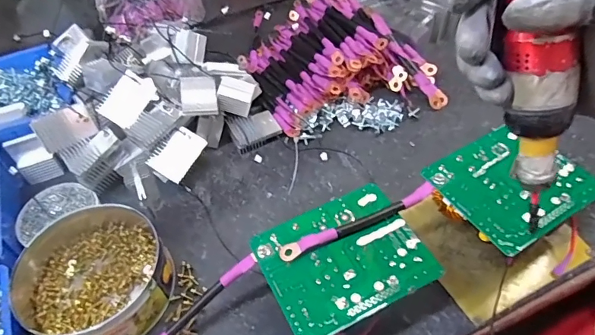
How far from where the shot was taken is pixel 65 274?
47.9 centimetres

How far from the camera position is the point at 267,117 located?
609 millimetres

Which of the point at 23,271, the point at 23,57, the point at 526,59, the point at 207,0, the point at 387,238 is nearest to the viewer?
the point at 526,59

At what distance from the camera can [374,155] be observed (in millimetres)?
582

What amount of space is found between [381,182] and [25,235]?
444mm

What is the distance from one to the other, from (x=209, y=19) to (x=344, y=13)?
0.853 ft

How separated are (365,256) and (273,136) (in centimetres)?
24.7

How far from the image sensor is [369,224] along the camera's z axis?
0.43 m

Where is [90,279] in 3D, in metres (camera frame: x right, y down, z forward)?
(-0.231, 0.125, 0.469)

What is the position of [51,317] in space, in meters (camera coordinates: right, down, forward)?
(-0.262, 0.160, 0.445)

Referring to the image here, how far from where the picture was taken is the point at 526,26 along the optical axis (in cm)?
23.3

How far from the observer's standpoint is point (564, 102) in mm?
256

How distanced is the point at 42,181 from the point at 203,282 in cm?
28.9

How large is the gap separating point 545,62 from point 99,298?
0.46 metres

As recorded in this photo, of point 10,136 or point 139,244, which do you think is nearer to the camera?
point 139,244

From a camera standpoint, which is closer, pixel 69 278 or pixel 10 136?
pixel 69 278

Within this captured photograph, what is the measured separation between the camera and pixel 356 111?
61.7cm

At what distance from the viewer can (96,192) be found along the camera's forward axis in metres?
0.55

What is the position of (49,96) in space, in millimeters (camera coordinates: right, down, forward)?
(-362, -103, 623)

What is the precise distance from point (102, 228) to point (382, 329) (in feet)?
1.12

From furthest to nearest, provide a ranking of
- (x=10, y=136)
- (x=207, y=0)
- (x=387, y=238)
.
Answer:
(x=207, y=0)
(x=10, y=136)
(x=387, y=238)

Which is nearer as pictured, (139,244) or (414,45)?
(139,244)

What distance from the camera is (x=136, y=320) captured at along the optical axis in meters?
0.42
